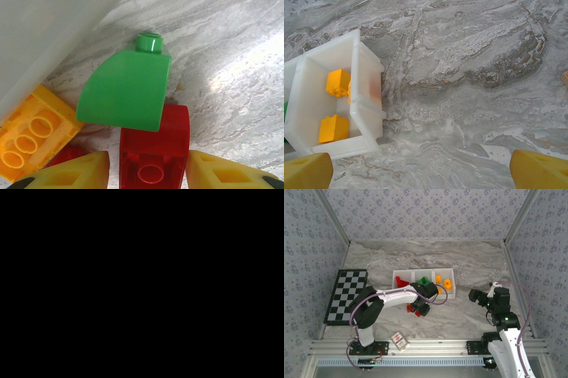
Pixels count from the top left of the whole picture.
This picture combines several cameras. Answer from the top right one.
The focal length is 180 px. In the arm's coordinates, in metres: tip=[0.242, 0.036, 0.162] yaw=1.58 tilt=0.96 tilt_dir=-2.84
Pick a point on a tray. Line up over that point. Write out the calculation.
Tray: pixel (365, 87)
Going straight down, the gripper lands at: (469, 171)
Error right in the image ~ -0.123 m
Error up in the image ~ 0.113 m
Image right, in the arm's axes = (cos(yaw), sin(yaw)) = (cos(1.58), sin(1.58)) = (-0.009, 1.000)
Image up, in the arm's axes = (-sin(yaw), cos(yaw)) = (-1.000, -0.009)
Move = error right * image right + error up * image up = -0.123 * (-0.009, 1.000) + 0.113 * (-1.000, -0.009) = (-0.112, -0.124) m
Goal = tip + move = (0.242, 0.036) + (-0.112, -0.124) = (0.130, -0.088) m
Distance to move = sqrt((-0.112)**2 + (-0.124)**2) = 0.167 m
Lined up before the move (within 0.02 m)? 0.167 >= 0.02, so no
